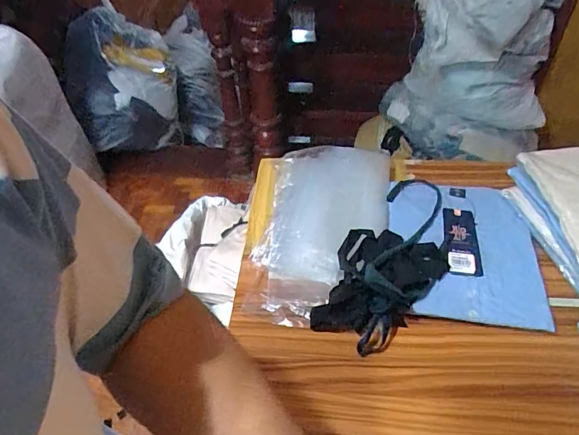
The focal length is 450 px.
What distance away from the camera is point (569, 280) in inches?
23.44

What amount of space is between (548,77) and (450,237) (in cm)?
101.5

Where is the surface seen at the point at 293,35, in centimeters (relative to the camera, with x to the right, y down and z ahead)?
(2.2, -89.9, 218.5)

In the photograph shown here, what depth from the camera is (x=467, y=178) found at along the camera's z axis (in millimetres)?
767

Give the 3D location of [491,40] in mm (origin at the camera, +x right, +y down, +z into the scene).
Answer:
(562, -492, 1210)

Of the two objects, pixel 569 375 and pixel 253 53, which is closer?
pixel 569 375

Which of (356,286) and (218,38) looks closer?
(356,286)

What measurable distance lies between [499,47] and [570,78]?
0.956ft

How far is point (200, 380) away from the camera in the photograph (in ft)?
1.014

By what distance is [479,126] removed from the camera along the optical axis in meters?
1.488

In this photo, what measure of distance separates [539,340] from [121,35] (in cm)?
189.8

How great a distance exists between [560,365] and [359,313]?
0.250m

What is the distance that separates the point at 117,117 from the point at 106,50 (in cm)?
27.5

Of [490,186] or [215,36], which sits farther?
[215,36]

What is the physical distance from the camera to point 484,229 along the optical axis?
2.136ft

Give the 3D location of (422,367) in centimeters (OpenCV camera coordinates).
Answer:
(16.5, 18.6, 55.3)

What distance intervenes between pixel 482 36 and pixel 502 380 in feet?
3.383

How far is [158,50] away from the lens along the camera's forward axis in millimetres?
2023

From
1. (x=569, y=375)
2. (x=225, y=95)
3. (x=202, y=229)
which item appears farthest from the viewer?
(x=225, y=95)

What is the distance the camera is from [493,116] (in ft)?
4.744

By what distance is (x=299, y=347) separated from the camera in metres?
0.580

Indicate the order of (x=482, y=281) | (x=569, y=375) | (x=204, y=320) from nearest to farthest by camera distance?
(x=204, y=320) → (x=569, y=375) → (x=482, y=281)

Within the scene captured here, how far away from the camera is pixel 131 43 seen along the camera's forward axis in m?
1.941
